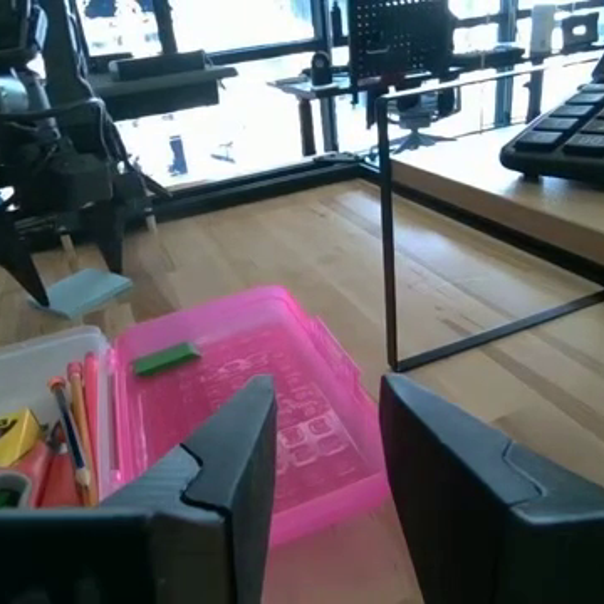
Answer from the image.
Input: Estimate the distance between the camera and the tiny green eraser @ (182, 353). In cm, please.
Output: In camera coordinates, the tiny green eraser @ (182, 353) has a depth of 40.7 cm.
